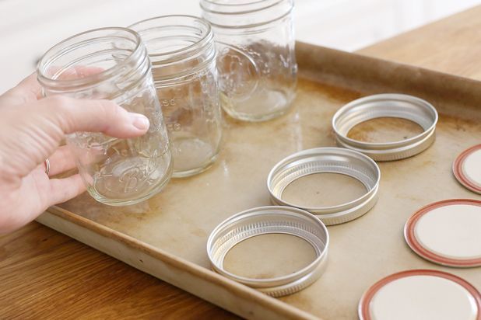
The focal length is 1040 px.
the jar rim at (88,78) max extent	8 cm
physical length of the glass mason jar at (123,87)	14 cm
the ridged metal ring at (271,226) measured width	9 cm
